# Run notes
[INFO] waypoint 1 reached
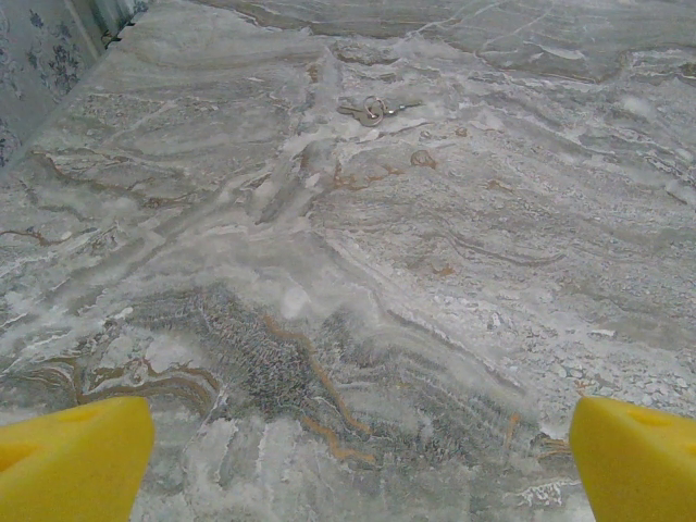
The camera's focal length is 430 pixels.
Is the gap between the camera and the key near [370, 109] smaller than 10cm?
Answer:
no
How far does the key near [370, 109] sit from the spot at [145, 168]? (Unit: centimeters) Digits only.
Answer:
13.7
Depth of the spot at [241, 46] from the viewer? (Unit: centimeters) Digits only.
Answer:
32.2
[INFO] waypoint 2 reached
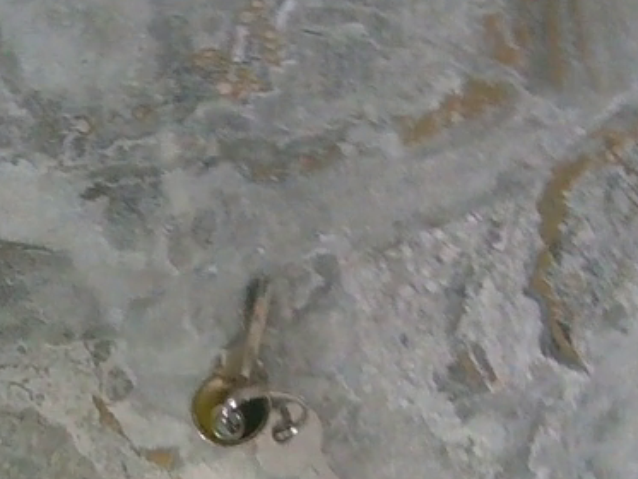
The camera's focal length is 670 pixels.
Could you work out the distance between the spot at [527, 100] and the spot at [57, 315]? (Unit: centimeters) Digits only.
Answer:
9.6
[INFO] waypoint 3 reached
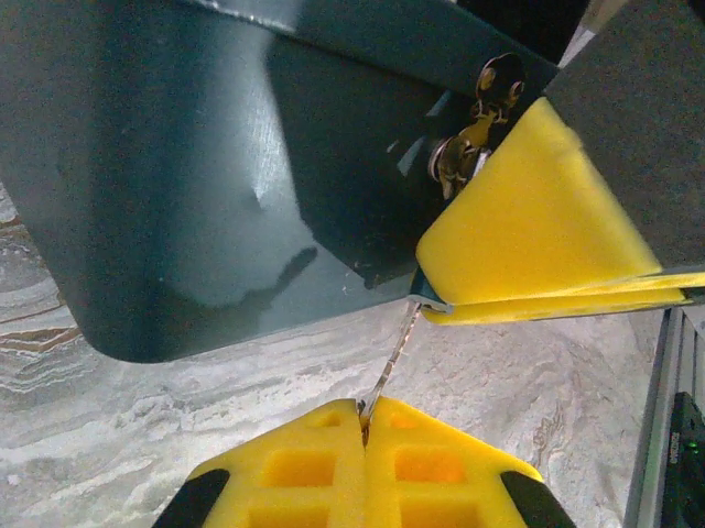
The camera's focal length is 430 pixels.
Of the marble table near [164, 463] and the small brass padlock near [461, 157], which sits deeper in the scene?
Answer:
marble table
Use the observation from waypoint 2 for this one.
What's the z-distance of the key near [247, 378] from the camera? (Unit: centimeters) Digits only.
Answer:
12.1
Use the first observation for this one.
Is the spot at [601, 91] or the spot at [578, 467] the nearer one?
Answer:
spot at [578, 467]
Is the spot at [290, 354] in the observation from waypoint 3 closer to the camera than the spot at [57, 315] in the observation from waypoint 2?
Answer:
no
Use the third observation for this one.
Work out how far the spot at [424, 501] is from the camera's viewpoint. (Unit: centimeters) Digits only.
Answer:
5.8
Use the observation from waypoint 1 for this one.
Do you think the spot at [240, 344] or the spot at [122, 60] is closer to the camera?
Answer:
spot at [240, 344]
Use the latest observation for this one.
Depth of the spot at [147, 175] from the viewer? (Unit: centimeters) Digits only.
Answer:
6.2
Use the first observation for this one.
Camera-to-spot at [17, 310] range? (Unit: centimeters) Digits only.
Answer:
18.5
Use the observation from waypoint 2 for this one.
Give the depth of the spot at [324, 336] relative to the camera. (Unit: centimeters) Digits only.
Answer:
12.5
